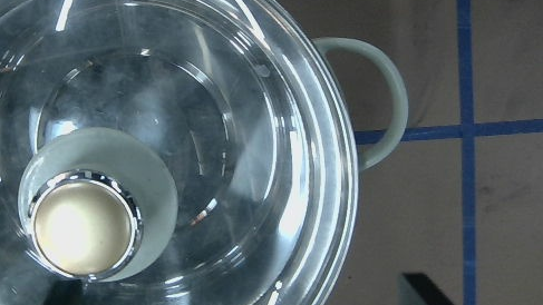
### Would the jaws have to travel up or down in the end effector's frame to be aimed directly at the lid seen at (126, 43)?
up

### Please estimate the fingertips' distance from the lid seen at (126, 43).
202 millimeters

